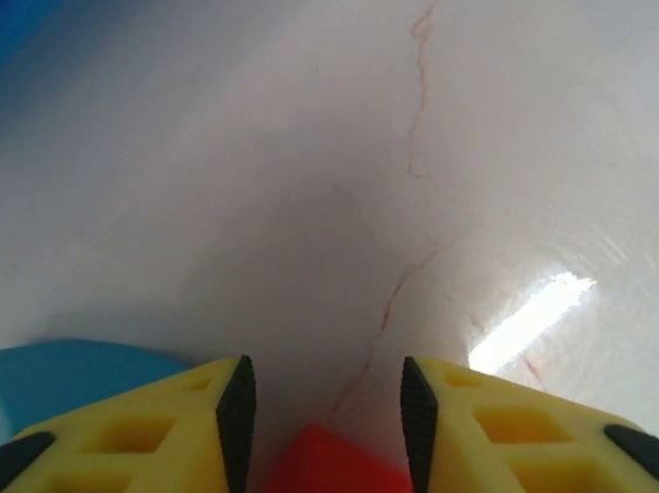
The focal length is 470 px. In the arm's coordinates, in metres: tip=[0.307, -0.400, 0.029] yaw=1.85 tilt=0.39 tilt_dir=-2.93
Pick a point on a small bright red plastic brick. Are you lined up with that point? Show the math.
Small bright red plastic brick: at (321, 462)
Going straight down, the gripper lands at: (326, 365)
Offset right in the image ≈ -0.001 m
Offset up in the image ≈ -0.022 m
Image right, in the arm's axes = (cos(yaw), sin(yaw)) = (cos(1.85), sin(1.85)) = (-0.276, 0.961)
Image up, in the arm's axes = (-sin(yaw), cos(yaw)) = (-0.961, -0.276)
Move = offset right · image right + offset up · image up = -0.001 · (-0.276, 0.961) + (-0.022) · (-0.961, -0.276) = (0.021, 0.005) m
Goal = tip + move = (0.307, -0.400) + (0.021, 0.005) = (0.328, -0.395) m
Distance to move = √(0.021² + 0.005²) = 0.022 m
Lined up (within 0.02 m)? 0.022 ≥ 0.02, so no
